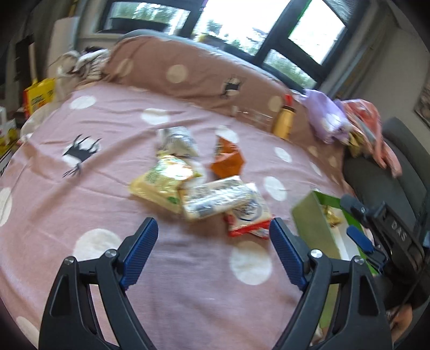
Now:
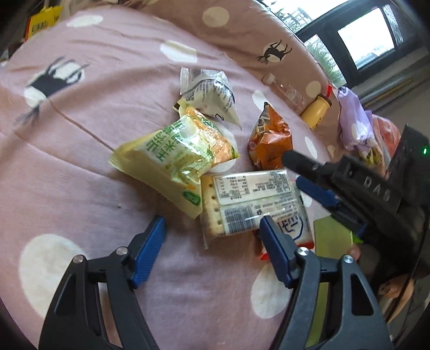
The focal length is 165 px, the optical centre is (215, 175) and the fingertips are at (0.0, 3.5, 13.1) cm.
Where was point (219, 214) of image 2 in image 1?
[191, 208]
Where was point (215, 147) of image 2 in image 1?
[182, 172]
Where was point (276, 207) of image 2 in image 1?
[231, 198]
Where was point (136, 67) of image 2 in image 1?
[129, 136]
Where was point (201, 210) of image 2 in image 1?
[180, 207]
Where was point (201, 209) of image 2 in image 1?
[180, 207]
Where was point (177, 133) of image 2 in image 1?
[158, 169]
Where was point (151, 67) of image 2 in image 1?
[138, 134]
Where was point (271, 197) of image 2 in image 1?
[226, 193]
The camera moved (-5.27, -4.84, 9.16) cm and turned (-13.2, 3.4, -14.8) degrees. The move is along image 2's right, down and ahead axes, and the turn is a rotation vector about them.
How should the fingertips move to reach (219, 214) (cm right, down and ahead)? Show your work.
In image 1: (191, 208)
Lens distortion: small
Corrected for the turn = (191, 208) rotated by (13.2, -3.4, 14.8) degrees = (179, 162)
Parallax in y = 162 − 214 = -52 px
Pixels from centre = 162 − 175 = -13 px
Depth = (focal length × move down − pixels from centre × move ahead) / parallax = (165 × (-4.84) − (-13) × 9.16) / (-52) = (-798.6 − (-119.08)) / (-52) = -679.52 / (-52) = 13.1 cm
Right of the camera = (x − centre x) × depth / focal length = (219 − 215) × 13.1 / 165 = 0.3 cm
Down from the camera = (y − centre y) × depth / focal length = (214 − 175) × 13.1 / 165 = 3.1 cm
From the fingertips = (right, down, depth) − fingertips = (0.3, 3.1, 13.1) − (0.0, 3.5, 13.1) = (0.3, -0.4, 0.0) cm
Is that point where the fingertips would close? yes
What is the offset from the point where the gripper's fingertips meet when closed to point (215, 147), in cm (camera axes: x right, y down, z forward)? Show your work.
In image 1: (182, 172)
Lens distortion: small
Corrected for the turn = (182, 172) rotated by (13.2, -3.4, 14.8) degrees = (177, 123)
Parallax in x = 177 − 215 = -38 px
Pixels from centre = 177 − 215 = -38 px
Depth = (focal length × move right − pixels from centre × move ahead) / parallax = (165 × (-5.27) − (-38) × 9.16) / (-38) = (-869.55 − (-348.08)) / (-38) = -521.47 / (-38) = 13.7 cm
Right of the camera = (x − centre x) × depth / focal length = (215 − 215) × 13.7 / 165 = 0.0 cm
Down from the camera = (y − centre y) × depth / focal length = (147 − 175) × 13.7 / 165 = -2.3 cm
From the fingertips = (right, down, depth) − fingertips = (0.0, -2.3, 13.7) − (0.0, 3.5, 13.1) = (0.0, -5.8, 0.6) cm
Is that point where the fingertips would close? no
